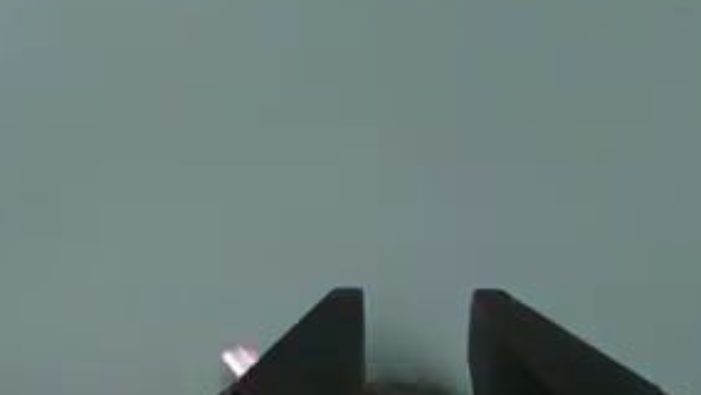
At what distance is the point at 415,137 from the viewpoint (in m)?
0.217

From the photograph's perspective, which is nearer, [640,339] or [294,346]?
[294,346]

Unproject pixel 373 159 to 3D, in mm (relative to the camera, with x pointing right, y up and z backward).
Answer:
(6, 11, -223)

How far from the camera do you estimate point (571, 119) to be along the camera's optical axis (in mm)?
205

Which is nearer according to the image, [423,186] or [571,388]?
[571,388]

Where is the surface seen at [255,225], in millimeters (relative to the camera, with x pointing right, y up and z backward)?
(-29, -9, -242)

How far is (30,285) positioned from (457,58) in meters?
0.166

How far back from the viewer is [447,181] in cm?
22.0

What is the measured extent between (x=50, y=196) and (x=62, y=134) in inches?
0.92

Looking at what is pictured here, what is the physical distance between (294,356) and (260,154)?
0.500ft

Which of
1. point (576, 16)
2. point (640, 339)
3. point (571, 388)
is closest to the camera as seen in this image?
point (571, 388)

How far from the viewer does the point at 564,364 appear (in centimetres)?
8.2

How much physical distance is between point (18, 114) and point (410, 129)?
122mm

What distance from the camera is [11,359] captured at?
11.42 inches

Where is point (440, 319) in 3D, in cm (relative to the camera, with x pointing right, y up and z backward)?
(2.7, -3.6, -23.9)

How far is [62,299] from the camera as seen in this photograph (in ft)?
0.893

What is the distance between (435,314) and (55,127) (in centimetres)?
12.9

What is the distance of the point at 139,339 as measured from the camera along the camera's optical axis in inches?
10.70

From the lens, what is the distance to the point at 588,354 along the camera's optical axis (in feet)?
0.276

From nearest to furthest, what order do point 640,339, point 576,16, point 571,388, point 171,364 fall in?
point 571,388, point 576,16, point 640,339, point 171,364

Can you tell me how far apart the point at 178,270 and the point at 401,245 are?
7.4 cm

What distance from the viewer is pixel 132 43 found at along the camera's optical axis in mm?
226

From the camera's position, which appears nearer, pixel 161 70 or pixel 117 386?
pixel 161 70
